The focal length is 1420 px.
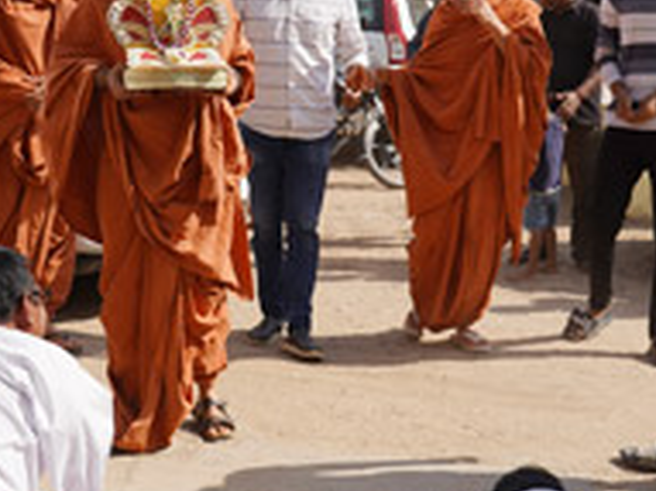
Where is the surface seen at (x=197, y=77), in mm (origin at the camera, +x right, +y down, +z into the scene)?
(-453, -579, 4954)

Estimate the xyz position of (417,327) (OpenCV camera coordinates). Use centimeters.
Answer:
(43, 40, 692)

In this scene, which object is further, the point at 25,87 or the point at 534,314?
the point at 534,314

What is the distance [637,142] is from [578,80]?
1.78 meters

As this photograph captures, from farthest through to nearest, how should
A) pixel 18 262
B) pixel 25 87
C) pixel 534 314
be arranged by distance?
pixel 534 314
pixel 25 87
pixel 18 262

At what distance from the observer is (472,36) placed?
664cm

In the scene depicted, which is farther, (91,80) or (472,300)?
(472,300)

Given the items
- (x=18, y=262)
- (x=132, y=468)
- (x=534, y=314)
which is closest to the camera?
(x=18, y=262)

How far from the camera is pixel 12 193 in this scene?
19.7 ft

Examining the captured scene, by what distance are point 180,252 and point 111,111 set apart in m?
0.55

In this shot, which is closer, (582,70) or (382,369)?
(382,369)

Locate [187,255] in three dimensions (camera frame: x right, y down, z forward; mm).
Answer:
(-496, 38, 4996)

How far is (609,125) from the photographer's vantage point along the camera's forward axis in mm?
6739

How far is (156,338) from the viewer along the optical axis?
502cm

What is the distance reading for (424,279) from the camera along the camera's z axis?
679 centimetres

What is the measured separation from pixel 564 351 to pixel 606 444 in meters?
1.45

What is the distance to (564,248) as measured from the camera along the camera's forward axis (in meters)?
9.30

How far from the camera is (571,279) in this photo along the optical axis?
8.40 m

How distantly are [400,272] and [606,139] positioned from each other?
6.84 ft

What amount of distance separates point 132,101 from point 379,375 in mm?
1864

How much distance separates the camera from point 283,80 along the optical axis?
20.7 feet

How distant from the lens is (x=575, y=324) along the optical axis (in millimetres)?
6929

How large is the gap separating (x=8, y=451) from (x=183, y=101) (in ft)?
7.58
